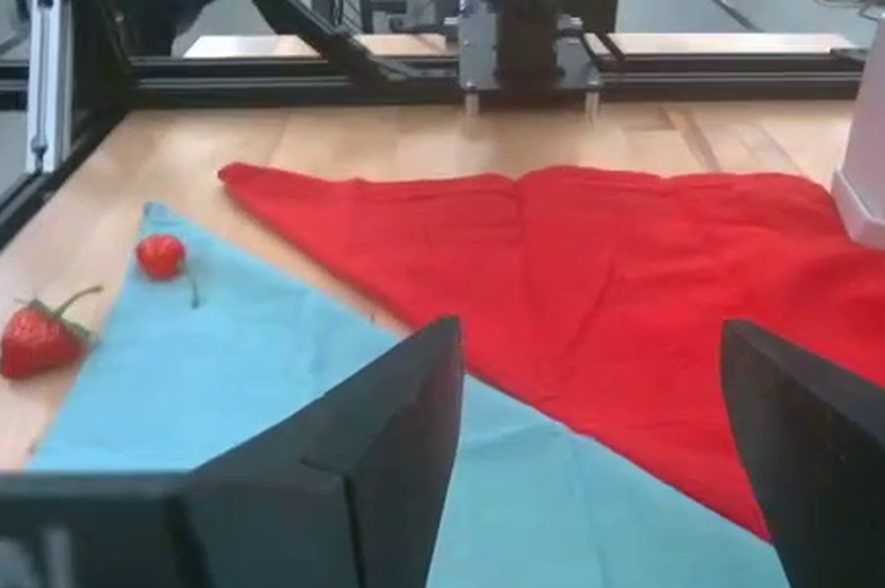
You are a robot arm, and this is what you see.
The side offset from the fingertips to the red toy strawberry seen at <46, 342> works out to 24.0 centimetres to the left.
The red toy strawberry seen at <46, 342> sits 29.9 centimetres from the camera.
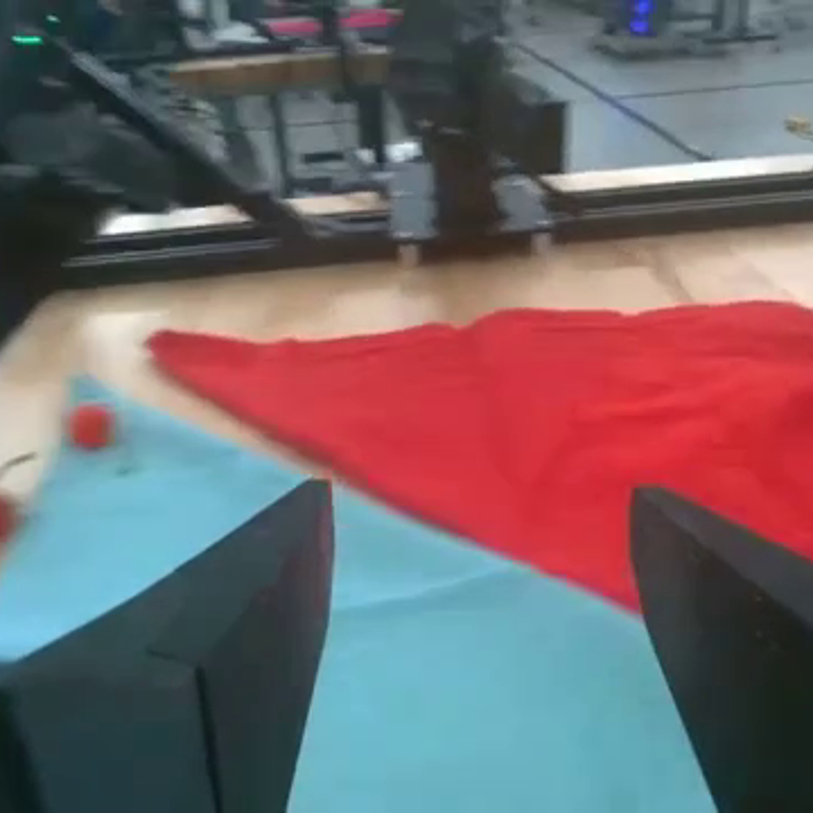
The side offset from the fingertips to the red strawberry seen at <93, 421> works out to 18.5 centimetres to the left.
The red strawberry seen at <93, 421> sits 39.0 centimetres from the camera.
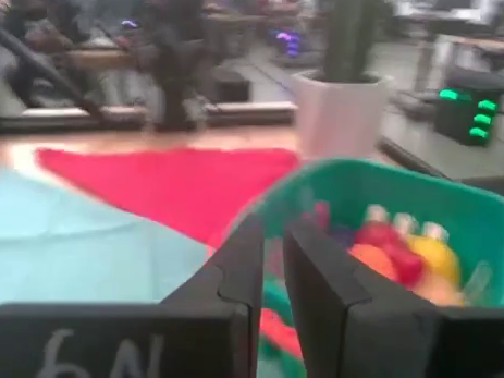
The side offset from the fingertips to the basket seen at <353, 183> works out to 10.8 centimetres to the right.
The basket sits 36.0 centimetres from the camera.
